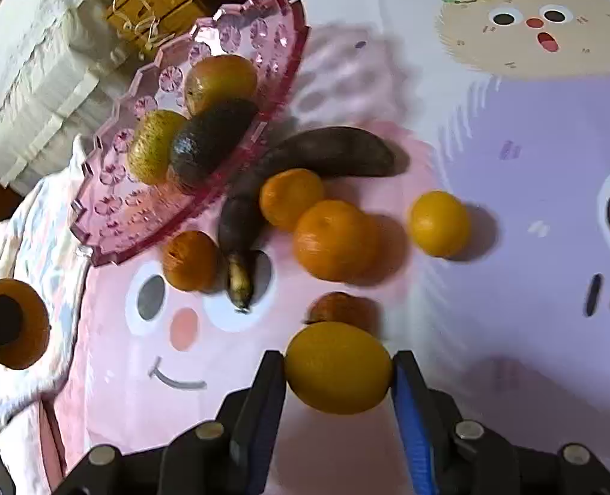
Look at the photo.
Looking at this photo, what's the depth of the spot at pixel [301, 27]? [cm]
Roughly 22.6 centimetres

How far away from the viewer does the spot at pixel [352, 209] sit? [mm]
Roughly 196 millimetres

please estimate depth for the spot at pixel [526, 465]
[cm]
Roughly 6.2 centimetres

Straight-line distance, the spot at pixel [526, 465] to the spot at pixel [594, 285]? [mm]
Roughly 125 millimetres

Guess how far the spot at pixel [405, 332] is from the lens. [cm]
Roughly 18.4 centimetres

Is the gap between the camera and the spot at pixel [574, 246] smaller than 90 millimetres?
No

